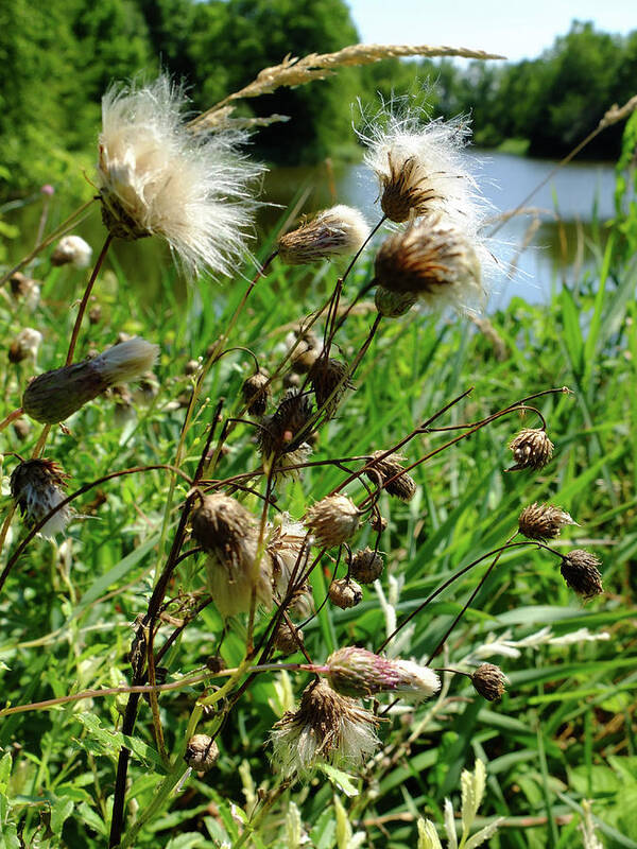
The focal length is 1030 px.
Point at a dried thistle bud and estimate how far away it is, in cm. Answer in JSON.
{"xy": [86, 380], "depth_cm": 18.3}
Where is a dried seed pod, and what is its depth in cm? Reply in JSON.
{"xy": [543, 521], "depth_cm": 20.0}
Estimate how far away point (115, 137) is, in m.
0.190
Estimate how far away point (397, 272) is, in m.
0.171
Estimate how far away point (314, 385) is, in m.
0.193
